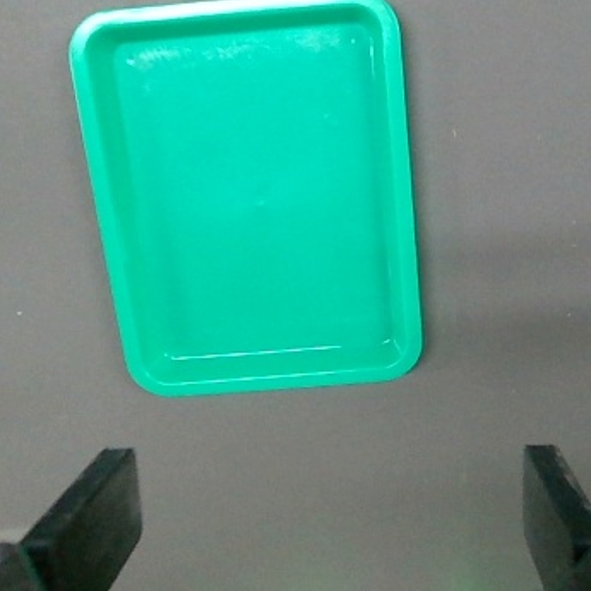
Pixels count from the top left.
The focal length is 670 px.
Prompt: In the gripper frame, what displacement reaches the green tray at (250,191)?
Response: Left 3.9 inches, up 2.7 inches, forward 16.6 inches

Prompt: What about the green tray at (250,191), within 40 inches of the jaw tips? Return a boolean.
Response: True

